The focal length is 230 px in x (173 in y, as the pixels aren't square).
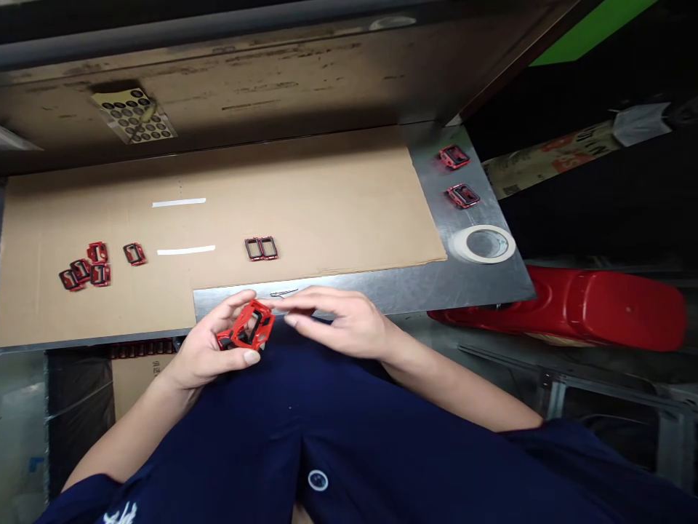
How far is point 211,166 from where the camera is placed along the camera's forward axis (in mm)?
463

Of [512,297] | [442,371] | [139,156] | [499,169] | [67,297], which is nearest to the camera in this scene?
[442,371]

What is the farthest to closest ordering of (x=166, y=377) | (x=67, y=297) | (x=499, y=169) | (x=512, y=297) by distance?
1. (x=499, y=169)
2. (x=512, y=297)
3. (x=67, y=297)
4. (x=166, y=377)

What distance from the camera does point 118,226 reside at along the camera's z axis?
37.9 cm

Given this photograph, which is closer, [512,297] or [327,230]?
[327,230]

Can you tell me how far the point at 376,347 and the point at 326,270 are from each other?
292mm

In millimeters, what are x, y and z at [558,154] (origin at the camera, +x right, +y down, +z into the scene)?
(776, -578, 1296)

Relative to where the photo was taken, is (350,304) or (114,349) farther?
(114,349)

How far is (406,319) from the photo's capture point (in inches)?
59.33

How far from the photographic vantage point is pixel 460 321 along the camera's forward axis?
4.681 ft

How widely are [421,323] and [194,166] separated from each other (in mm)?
1480

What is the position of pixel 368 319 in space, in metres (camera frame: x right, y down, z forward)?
(0.014, 0.071, 0.237)

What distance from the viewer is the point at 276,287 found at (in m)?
0.468

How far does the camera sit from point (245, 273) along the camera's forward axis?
460 mm

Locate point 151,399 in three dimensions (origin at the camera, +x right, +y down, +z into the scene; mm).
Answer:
(-195, 192, 186)

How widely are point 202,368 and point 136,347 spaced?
81.8 centimetres

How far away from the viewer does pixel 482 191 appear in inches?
25.61

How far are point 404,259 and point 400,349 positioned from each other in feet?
1.132

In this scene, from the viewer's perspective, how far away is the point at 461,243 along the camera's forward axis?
0.610 meters

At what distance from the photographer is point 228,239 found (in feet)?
1.505

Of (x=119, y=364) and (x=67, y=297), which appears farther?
(x=119, y=364)

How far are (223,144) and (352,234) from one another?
41.6 centimetres

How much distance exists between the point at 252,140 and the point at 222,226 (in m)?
0.287
